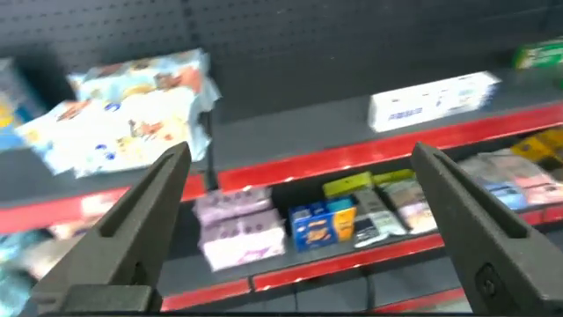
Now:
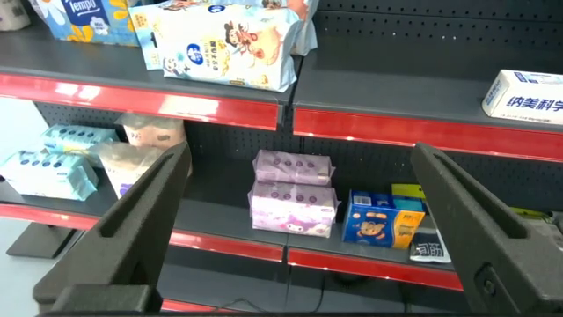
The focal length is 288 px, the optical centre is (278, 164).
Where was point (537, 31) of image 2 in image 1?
[392, 37]
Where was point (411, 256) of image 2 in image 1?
[355, 244]
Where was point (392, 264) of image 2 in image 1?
[344, 256]
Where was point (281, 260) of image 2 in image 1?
[248, 290]
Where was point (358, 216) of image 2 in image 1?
[302, 228]
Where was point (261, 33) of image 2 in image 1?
[164, 121]
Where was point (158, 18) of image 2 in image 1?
[54, 132]
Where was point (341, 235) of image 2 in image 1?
[294, 248]
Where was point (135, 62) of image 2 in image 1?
[38, 168]
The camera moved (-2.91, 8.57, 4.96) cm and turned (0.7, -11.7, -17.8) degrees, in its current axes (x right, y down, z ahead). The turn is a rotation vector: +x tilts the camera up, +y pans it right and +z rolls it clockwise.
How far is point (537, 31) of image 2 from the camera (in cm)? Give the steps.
In image 1: (392, 37)
Lens distortion: small
With the camera's turn undone = (392, 37) rotated by (-0.7, 11.7, 17.8) degrees = (505, 81)
Shift in y = 81 - 31 = 50 px
Pixels from centre = 81 - 164 = -83 px
Depth = (focal length * move down - pixels from centre * move ahead) / shift = (288 * 8.57 - (-83) * 4.96) / 50 = (2468.16 - (-411.68)) / 50 = 2879.84 / 50 = 57.6 cm
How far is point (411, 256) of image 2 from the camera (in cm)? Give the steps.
In image 1: (355, 244)
Lens distortion: small
With the camera's turn undone = (355, 244) rotated by (-0.7, 11.7, 17.8) degrees = (390, 284)
Shift in y = 284 - 256 = 28 px
Pixels from centre = 284 - 164 = 120 px
Depth = (focal length * move down - pixels from centre * move ahead) / shift = (288 * 8.57 - 120 * 4.96) / 28 = (2468.16 - 595.2) / 28 = 1872.96 / 28 = 66.9 cm
